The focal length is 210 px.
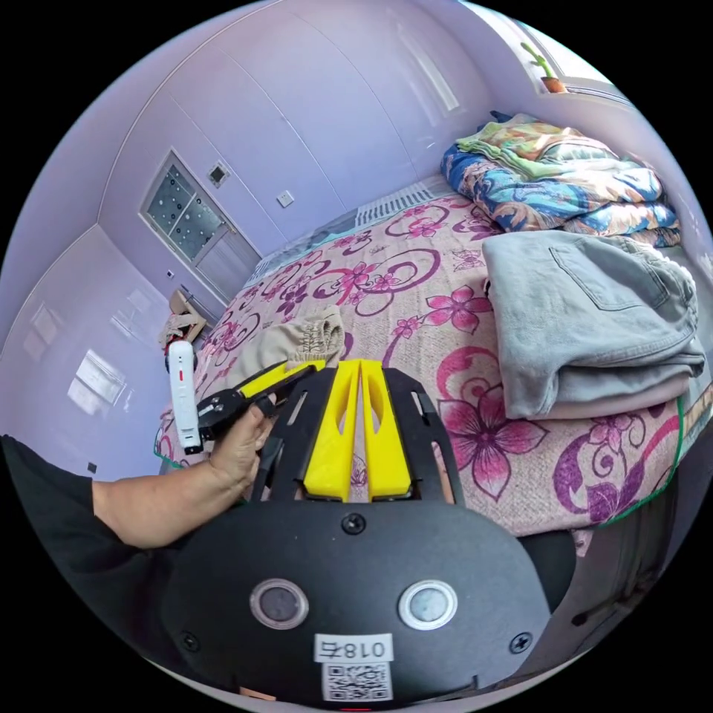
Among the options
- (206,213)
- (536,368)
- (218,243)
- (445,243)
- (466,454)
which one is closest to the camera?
(536,368)

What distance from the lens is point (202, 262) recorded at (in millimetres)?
1463

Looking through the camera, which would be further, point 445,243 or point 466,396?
point 445,243

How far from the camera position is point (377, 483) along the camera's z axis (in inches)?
2.38

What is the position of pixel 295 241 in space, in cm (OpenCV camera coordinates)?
(-43.0, -83.3, 125.1)

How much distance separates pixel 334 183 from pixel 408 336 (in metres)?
1.245

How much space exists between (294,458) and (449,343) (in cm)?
25.8

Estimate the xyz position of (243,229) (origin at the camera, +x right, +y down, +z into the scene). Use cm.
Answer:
(-84.7, -98.8, 123.2)

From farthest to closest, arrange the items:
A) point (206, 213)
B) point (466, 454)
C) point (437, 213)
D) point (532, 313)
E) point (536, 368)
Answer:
point (206, 213)
point (437, 213)
point (466, 454)
point (532, 313)
point (536, 368)

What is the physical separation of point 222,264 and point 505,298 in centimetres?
203.1

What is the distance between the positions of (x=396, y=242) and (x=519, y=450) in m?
0.568

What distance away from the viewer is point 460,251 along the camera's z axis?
14.95 inches

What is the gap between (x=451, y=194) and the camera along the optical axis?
0.609 m

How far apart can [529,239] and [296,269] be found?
80.3 centimetres

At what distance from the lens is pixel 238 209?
3.609 feet

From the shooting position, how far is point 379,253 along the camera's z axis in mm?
532

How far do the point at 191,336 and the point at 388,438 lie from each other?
2.377 m

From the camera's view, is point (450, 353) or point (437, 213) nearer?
point (450, 353)

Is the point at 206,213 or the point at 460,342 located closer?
the point at 460,342

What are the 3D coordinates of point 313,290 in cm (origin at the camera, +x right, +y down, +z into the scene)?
(-12.9, -21.0, 57.7)

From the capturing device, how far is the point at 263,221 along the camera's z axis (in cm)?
118.7

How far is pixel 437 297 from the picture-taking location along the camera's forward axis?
0.335m

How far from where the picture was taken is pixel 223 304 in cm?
180.8
